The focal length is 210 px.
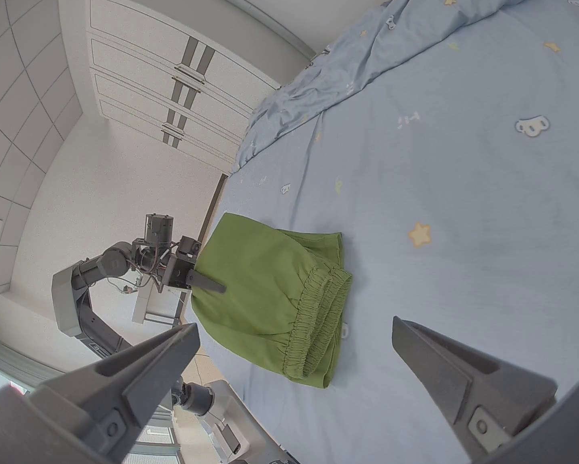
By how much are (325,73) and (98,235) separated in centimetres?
375.9

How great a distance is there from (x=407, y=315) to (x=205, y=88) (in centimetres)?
171.3

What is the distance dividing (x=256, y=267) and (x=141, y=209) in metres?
3.543

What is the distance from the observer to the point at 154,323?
286.4 centimetres

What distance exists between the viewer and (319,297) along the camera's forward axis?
30.9 cm

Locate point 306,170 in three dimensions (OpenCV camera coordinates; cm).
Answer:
(4.9, -17.7, 58.8)

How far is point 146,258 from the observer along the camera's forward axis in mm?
357

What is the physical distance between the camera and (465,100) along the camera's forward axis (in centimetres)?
25.0

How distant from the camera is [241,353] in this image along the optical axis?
0.296m

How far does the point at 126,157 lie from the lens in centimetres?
278.1

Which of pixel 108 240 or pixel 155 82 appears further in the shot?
pixel 108 240

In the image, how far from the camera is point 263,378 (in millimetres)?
418

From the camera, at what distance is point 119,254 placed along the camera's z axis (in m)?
0.335

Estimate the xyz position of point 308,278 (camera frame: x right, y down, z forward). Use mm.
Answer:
(30, 74, 327)

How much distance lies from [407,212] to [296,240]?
0.203 metres

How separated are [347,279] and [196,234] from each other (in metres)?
3.555

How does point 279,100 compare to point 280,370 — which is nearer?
point 280,370

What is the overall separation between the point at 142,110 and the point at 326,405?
7.959 feet

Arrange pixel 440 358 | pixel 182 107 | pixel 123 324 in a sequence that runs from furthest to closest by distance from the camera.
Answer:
pixel 123 324 → pixel 182 107 → pixel 440 358

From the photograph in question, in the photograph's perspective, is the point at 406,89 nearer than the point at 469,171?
No

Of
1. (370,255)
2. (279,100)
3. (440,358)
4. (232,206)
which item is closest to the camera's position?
(440,358)

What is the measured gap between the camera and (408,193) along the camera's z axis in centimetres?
30.8

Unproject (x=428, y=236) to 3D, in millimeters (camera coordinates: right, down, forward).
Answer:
(196, 8, 260)
